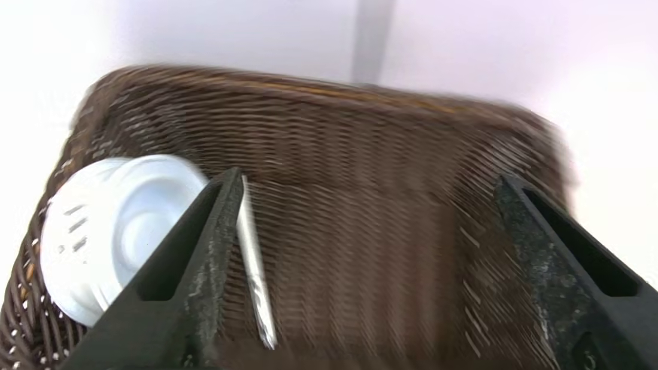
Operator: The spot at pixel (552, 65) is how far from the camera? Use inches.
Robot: 8.5
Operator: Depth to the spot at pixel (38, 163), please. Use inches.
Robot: 13.6
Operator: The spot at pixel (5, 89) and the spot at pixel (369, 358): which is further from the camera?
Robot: spot at pixel (5, 89)
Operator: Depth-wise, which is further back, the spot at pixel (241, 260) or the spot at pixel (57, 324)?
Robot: spot at pixel (241, 260)
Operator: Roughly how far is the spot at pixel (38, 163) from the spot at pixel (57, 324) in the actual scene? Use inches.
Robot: 7.9
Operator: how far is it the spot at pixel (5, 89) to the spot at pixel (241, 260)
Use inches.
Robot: 9.0
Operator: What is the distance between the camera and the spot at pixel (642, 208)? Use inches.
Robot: 13.1
